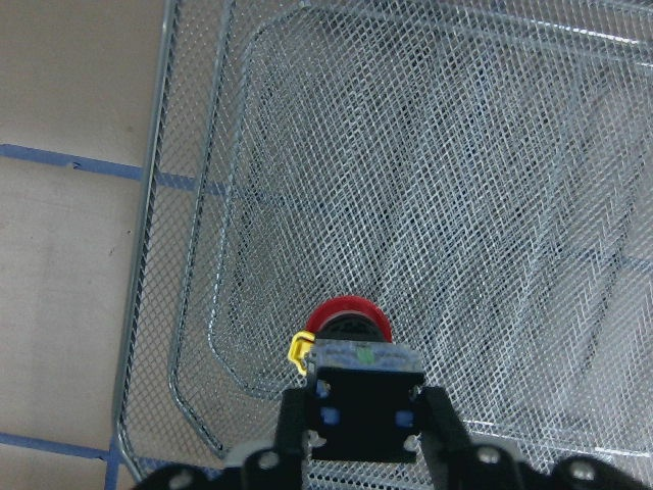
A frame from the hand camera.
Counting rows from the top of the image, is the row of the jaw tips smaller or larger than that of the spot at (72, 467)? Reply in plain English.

The row number is smaller for the jaw tips.

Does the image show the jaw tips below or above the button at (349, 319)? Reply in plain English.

The jaw tips appear below the button at (349, 319) in the image.

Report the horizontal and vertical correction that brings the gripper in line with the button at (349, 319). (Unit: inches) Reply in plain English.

Shift 0.1 inches left and 0.9 inches up.

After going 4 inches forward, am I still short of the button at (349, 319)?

no

